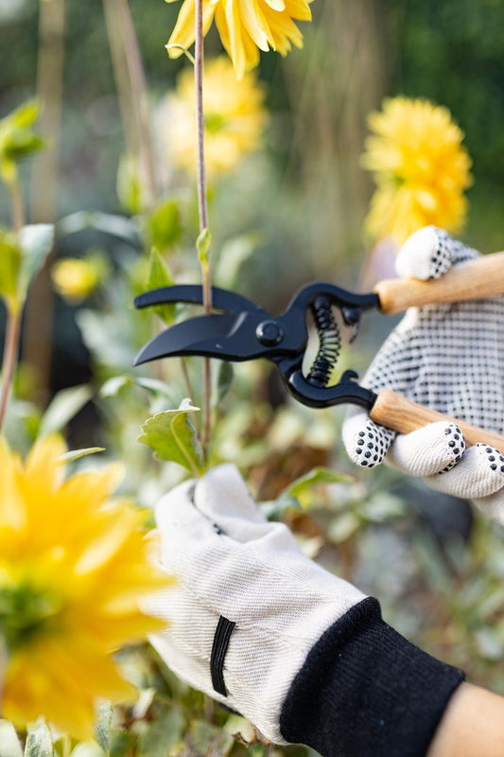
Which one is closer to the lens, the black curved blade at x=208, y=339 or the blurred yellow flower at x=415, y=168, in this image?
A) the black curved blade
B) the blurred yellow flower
A)
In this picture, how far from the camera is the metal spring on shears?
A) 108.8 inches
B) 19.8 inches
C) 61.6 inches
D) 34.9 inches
B)
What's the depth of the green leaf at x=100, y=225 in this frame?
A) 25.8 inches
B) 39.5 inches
A)
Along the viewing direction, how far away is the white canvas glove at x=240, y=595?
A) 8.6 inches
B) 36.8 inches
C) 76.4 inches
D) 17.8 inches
D)
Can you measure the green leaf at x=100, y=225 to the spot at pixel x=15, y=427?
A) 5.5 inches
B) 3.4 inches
A)
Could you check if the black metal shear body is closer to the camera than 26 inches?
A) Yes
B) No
A)
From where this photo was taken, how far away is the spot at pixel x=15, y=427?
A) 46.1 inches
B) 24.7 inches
B)
